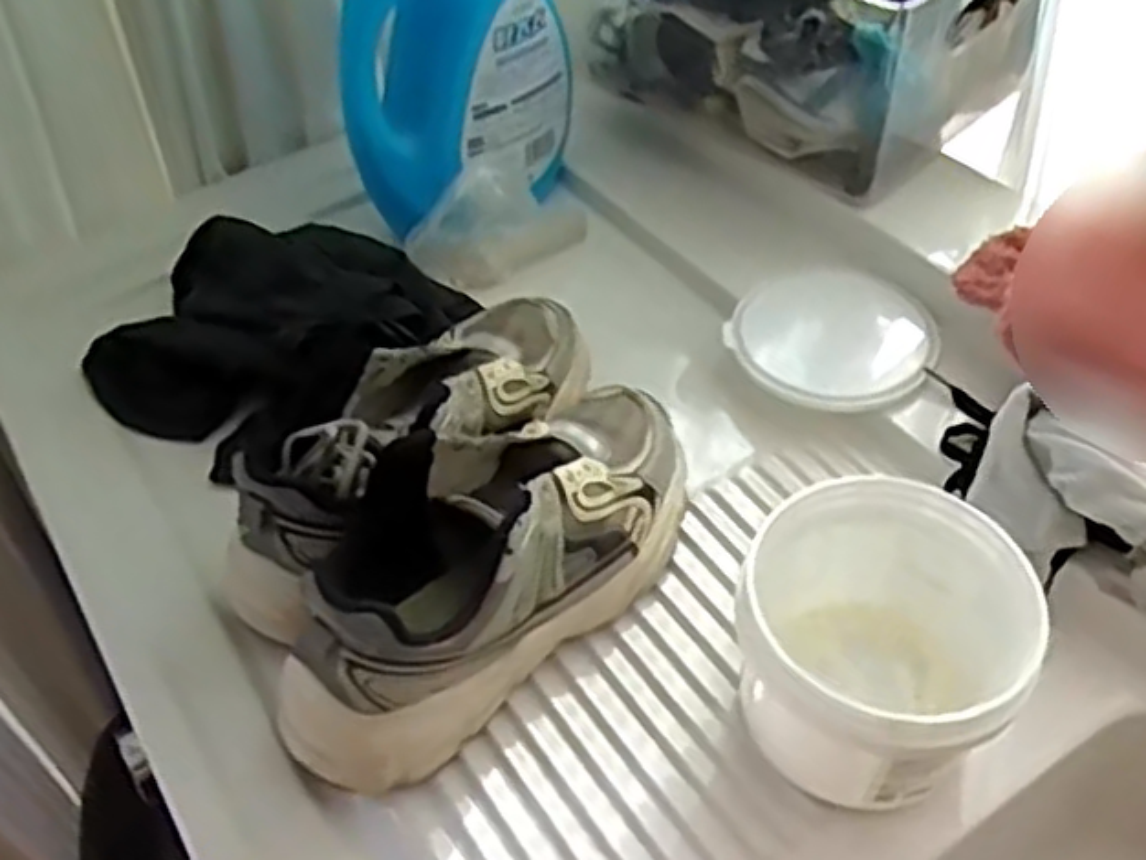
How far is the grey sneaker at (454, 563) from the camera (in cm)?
53.5
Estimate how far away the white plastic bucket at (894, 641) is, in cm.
48.7
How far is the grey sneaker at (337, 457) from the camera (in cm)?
58.9
